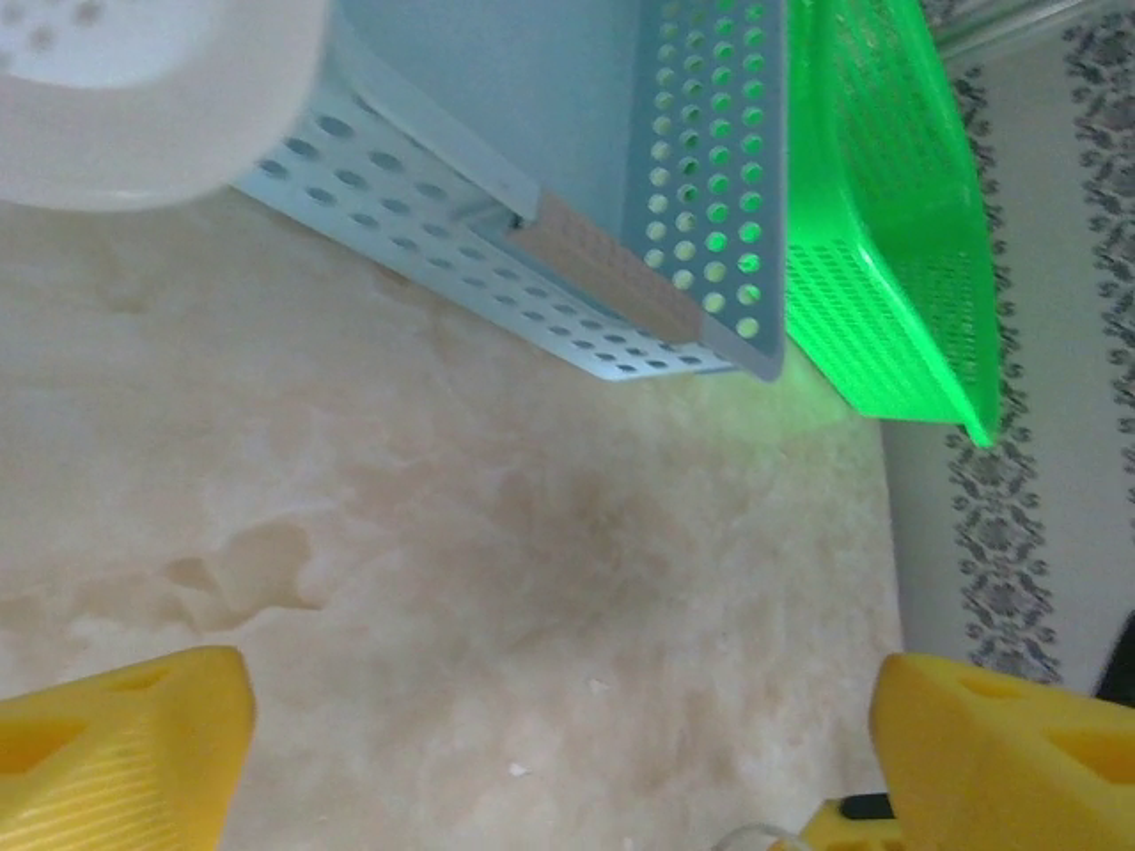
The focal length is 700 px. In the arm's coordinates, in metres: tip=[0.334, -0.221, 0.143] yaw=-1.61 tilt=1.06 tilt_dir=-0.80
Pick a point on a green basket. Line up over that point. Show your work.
Green basket: pixel (892, 300)
Going straight down, the gripper lands at: (165, 639)
Offset right in the picture ≈ 0.297 m
Offset up in the picture ≈ 0.165 m
Picture right, in the arm's axes = (cos(yaw), sin(yaw)) = (cos(-1.61), sin(-1.61)) = (-0.039, -0.999)
Picture up, in the arm's axes = (-sin(yaw), cos(yaw)) = (0.999, -0.039)
Move = offset right * picture right + offset up * picture up = 0.297 * (-0.039, -0.999) + 0.165 * (0.999, -0.039) = (0.153, -0.303) m
Goal = tip + move = (0.334, -0.221) + (0.153, -0.303) = (0.487, -0.524) m
Distance to move = sqrt(0.153^2 + (-0.303)^2) = 0.339 m
Lined up already (within 0.02 m)? 0.339 >= 0.02, so no
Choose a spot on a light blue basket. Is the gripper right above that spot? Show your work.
Light blue basket: pixel (570, 89)
Going straight down, the gripper lands at: (165, 639)
Offset right in the picture ≈ 0.140 m
Offset up in the picture ≈ 0.241 m
Picture right, in the arm's axes = (cos(yaw), sin(yaw)) = (cos(-1.61), sin(-1.61)) = (-0.039, -0.999)
Picture up, in the arm's axes = (-sin(yaw), cos(yaw)) = (0.999, -0.039)
Move = offset right * picture right + offset up * picture up = 0.140 * (-0.039, -0.999) + 0.241 * (0.999, -0.039) = (0.235, -0.149) m
Goal = tip + move = (0.334, -0.221) + (0.235, -0.149) = (0.569, -0.370) m
Distance to move = sqrt(0.235^2 + (-0.149)^2) = 0.278 m
Lined up (within 0.02 m)? 0.278 >= 0.02, so no
